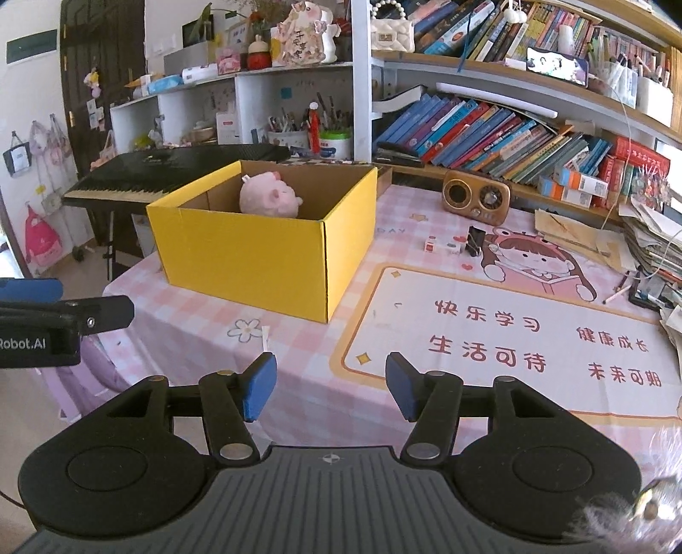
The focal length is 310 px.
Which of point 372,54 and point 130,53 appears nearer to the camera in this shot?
point 372,54

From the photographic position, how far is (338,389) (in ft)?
0.898

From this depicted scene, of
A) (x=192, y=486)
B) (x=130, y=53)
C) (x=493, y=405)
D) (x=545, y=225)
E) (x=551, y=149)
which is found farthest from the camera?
(x=130, y=53)

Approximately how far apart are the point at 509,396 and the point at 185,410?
0.092 meters

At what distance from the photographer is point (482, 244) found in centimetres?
49.3

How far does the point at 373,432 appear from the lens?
0.922 feet

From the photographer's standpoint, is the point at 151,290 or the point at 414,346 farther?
the point at 151,290

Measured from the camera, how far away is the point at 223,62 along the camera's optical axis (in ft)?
2.610

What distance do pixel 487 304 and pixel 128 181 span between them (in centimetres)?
102.4

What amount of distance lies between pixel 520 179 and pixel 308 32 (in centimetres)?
64.4

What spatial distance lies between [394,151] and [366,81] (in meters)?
0.197

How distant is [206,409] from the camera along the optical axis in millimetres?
72

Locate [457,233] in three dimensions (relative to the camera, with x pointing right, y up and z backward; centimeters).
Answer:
(22.6, 8.7, -52.6)

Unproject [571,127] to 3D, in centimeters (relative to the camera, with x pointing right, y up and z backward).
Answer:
(59.0, 37.9, -53.5)

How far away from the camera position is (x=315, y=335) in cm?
33.0

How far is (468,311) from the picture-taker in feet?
1.161

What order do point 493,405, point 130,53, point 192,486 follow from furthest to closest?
1. point 130,53
2. point 493,405
3. point 192,486

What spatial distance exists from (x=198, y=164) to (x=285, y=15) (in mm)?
541

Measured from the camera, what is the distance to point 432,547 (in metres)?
0.033

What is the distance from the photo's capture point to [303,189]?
491 mm

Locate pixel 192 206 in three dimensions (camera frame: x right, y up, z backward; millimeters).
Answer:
(-196, 111, -421)

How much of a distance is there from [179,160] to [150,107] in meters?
0.740

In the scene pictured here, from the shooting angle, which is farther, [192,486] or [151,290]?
[151,290]
